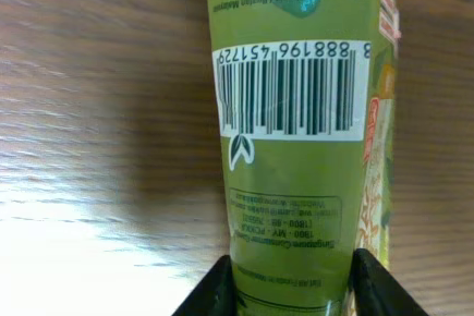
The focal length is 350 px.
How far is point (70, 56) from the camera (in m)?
0.10
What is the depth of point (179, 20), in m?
0.12
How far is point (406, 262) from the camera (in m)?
0.16
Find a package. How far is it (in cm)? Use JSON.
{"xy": [305, 14], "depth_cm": 7.1}
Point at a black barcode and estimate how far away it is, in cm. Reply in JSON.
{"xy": [291, 96], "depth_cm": 7.4}
